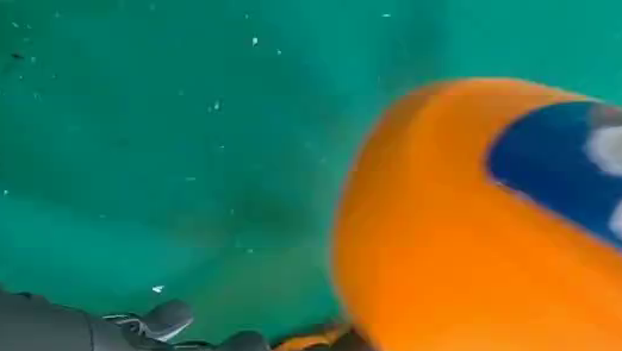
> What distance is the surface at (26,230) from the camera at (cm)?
17.5cm
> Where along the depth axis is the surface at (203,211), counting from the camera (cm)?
20.9cm
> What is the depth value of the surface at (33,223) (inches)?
6.9in
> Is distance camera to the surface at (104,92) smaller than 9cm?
no
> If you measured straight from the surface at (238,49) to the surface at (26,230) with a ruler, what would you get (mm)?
100mm
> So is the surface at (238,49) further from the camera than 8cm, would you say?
yes
